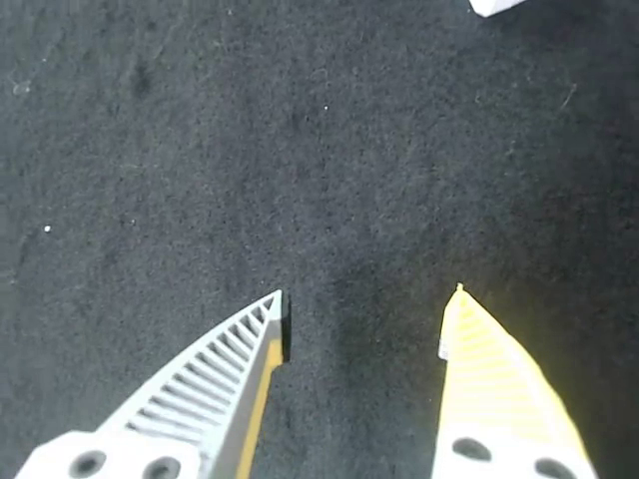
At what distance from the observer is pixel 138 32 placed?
16.0 centimetres

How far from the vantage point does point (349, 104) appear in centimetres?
14.2

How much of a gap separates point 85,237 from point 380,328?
0.108 metres

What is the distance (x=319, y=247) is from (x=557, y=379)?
0.076 meters

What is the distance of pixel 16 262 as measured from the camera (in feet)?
0.557

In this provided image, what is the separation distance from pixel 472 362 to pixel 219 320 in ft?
0.280

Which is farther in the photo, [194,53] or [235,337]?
[194,53]

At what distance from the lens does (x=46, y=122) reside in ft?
0.551

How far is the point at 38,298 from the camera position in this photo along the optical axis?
0.167 meters

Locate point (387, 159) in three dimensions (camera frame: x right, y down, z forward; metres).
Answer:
(0.024, -0.023, 0.138)

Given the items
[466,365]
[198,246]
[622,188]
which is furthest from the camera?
[198,246]

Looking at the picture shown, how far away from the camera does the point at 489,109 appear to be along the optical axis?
0.433 feet

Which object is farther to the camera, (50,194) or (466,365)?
(50,194)

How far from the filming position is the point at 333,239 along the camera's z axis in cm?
14.1

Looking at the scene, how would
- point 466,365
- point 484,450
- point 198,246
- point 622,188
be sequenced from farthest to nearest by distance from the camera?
1. point 198,246
2. point 622,188
3. point 466,365
4. point 484,450

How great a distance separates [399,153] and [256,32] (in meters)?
0.062

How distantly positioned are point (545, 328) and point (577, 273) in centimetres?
1.7

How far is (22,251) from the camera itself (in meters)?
0.169

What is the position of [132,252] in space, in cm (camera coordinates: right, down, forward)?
(-6.1, 0.7, 15.8)

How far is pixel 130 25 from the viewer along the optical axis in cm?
16.1

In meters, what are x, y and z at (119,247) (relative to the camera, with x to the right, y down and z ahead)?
(-0.066, 0.005, 0.159)

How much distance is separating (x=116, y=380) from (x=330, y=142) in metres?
0.110

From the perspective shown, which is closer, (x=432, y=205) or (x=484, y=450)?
(x=484, y=450)
